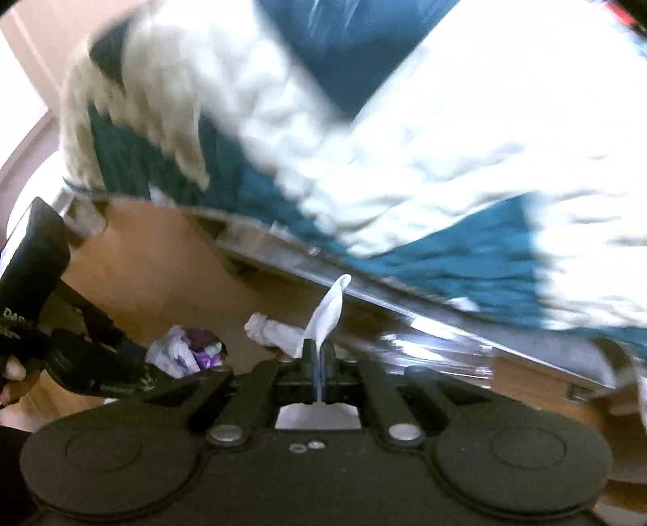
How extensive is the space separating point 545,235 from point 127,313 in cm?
58.7

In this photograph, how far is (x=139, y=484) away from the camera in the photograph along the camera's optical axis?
0.115 ft

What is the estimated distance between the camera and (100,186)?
245 mm

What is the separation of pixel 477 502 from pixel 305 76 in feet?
0.419

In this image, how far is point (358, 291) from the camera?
1.040 feet

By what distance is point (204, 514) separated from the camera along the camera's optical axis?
3.3 cm

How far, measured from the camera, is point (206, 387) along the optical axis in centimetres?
7.5

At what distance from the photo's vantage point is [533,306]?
0.143 meters

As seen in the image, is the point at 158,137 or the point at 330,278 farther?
the point at 330,278

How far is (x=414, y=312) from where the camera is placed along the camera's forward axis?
0.300m

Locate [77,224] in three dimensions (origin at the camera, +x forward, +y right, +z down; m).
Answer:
(0.519, -0.555, -0.117)

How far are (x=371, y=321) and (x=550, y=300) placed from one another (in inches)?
10.79

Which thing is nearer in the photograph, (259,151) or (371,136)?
(371,136)

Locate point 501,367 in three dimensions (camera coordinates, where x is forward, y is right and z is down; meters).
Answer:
(0.333, 0.243, 0.122)

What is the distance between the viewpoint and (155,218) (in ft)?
1.814

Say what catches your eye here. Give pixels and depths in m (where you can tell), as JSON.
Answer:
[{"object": "crumpled white paper", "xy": [269, 330], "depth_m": 0.406}, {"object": "blurred teal-and-white knitted blanket", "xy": [404, 162], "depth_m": 0.107}, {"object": "white tissue", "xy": [328, 312]}, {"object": "purple-and-white wrapper", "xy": [190, 352]}, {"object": "wooden table", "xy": [162, 259], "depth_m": 0.504}]

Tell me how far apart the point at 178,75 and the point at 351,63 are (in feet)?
0.279

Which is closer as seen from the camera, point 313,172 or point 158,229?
point 313,172
